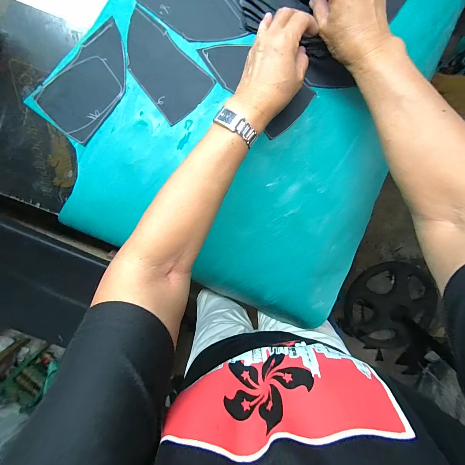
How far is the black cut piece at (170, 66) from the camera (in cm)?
35.9
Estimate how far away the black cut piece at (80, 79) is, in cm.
35.6
